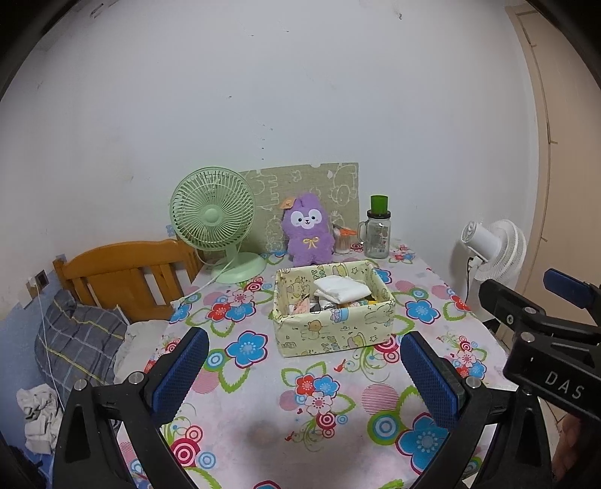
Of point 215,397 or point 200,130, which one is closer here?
point 215,397

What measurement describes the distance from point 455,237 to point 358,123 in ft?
2.012

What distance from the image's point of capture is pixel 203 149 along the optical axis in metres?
0.629

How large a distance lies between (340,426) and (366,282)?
0.294 meters

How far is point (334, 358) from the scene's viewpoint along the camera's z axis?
37.7 centimetres

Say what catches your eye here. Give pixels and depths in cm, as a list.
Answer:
- purple plush toy (309, 229): 66.4 cm
- fabric box (334, 331): 35.5 cm
- white fan (495, 248): 64.0 cm
- table (262, 413): 28.8 cm
- wooden headboard (120, 274): 75.1 cm
- patterned board (308, 180): 70.9 cm

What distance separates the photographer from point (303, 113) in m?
0.608

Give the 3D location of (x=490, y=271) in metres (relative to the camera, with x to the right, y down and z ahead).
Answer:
(0.698, 0.032, 0.653)

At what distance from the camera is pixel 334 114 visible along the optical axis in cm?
61.4

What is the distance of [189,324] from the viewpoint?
0.479 metres

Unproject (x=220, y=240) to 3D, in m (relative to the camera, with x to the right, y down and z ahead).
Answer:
(-0.206, -0.056, 0.550)

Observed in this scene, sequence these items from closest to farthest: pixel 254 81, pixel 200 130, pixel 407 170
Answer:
pixel 254 81, pixel 200 130, pixel 407 170

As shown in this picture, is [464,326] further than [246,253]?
No

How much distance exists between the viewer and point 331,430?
0.841ft

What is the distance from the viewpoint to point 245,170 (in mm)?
677

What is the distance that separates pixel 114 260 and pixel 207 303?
1.882 ft

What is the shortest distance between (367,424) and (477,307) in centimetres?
124.7

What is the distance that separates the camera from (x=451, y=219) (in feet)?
2.609
